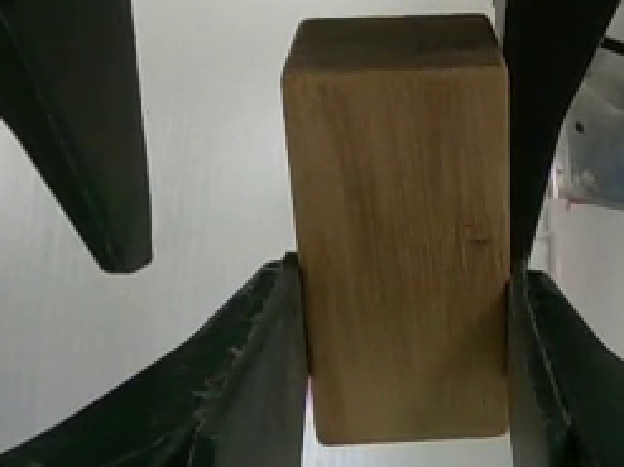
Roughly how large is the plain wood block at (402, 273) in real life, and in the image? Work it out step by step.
Real size ≈ 6.4 cm
Opposite edges: (392, 20), (409, 441)
Size in the image = √((409 − 392)² + (441 − 20)²) = 421 px
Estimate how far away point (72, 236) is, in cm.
37.0
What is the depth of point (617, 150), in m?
0.521
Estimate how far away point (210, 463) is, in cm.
8.5
